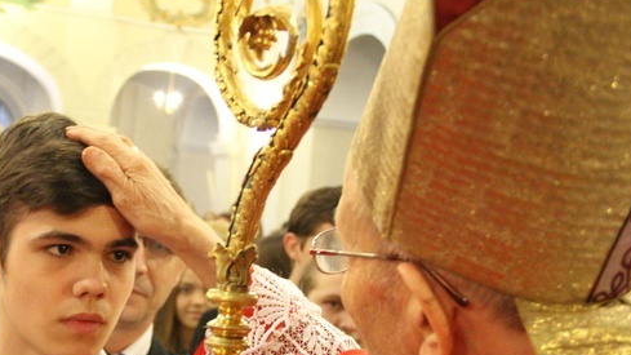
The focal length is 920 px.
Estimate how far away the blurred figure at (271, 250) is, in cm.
418.6
